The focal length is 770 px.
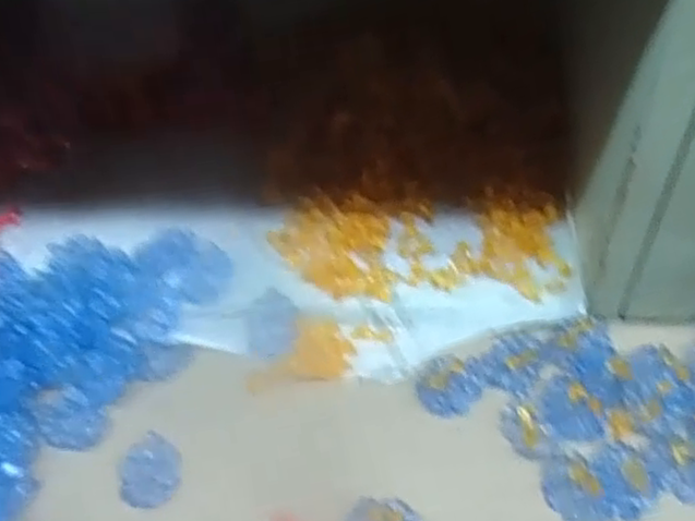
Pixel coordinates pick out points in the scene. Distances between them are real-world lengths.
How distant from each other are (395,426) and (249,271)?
0.408ft

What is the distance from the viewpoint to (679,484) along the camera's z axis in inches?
15.04

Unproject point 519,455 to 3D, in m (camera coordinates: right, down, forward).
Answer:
(0.089, 0.101, 0.397)

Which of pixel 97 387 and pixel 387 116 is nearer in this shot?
pixel 97 387

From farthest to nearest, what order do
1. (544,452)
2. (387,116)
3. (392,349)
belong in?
(387,116) → (392,349) → (544,452)

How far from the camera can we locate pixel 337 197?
1.567 ft

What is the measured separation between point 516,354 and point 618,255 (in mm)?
79

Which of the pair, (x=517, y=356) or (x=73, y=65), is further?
(x=73, y=65)

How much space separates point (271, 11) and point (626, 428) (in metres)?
0.34

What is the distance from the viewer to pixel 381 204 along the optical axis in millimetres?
471

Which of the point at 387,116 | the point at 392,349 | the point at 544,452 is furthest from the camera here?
the point at 387,116

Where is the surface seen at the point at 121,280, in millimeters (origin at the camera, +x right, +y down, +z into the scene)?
(-131, 12, 444)

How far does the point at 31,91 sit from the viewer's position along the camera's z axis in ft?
1.63

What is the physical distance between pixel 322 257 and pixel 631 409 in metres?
0.19

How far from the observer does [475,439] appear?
406 mm

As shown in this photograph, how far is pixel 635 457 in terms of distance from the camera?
15.23 inches

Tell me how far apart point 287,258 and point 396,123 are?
11.2 cm

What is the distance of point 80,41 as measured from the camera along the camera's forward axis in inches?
19.63

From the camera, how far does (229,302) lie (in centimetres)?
44.7

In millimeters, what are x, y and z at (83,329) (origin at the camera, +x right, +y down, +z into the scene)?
(-149, 39, 432)

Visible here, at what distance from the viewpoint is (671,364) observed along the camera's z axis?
0.41 m

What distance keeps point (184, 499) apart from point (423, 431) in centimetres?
13.1
